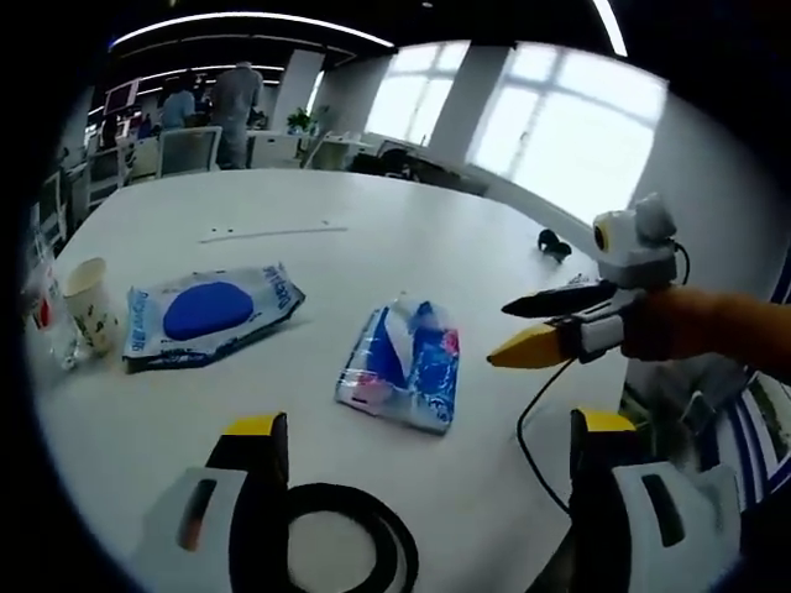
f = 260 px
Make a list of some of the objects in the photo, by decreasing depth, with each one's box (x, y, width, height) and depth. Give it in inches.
- green potted plant: [287, 107, 24, 28], 98.1 in
- office chair: [379, 148, 35, 32], 93.2 in
- small black object: [538, 229, 34, 34], 37.3 in
- blue wet wipes pack: [335, 299, 125, 135], 8.2 in

